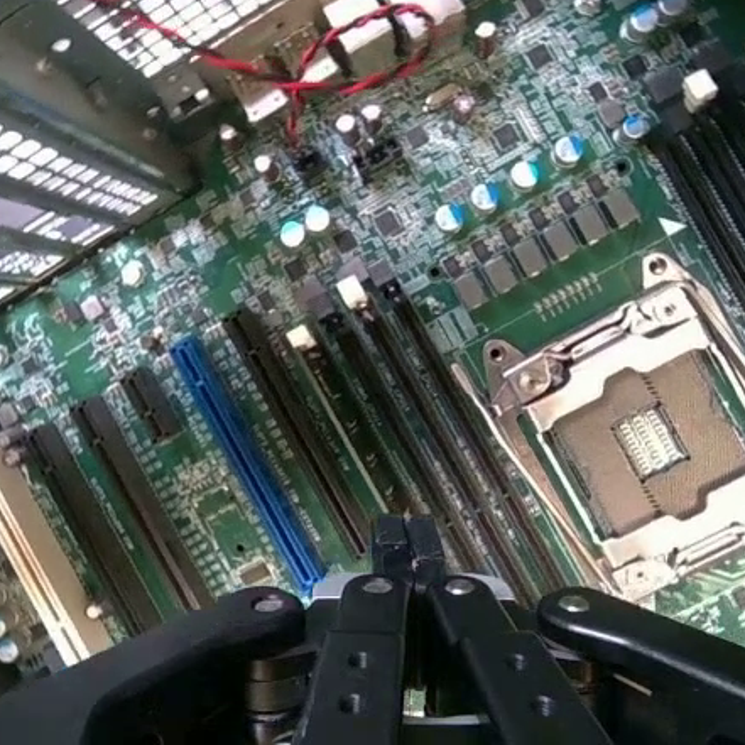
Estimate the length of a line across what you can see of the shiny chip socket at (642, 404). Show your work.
Real span: about 8.3 cm
Edge pixels: (598, 320), (724, 557)
Apparent span = sqrt((724 - 598)^2 + (557 - 320)^2) = 268 px
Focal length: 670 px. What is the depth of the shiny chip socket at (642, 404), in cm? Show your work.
Distance from the camera = focal length * real span / apparent span = 670 * 8.3 / 268 = 20.8 cm
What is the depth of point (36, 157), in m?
0.149
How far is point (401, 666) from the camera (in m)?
0.084
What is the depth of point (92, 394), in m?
0.230
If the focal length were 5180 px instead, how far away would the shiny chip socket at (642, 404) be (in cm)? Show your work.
Distance from the camera = focal length * real span / apparent span = 5180 * 8.3 / 268 = 160.4 cm
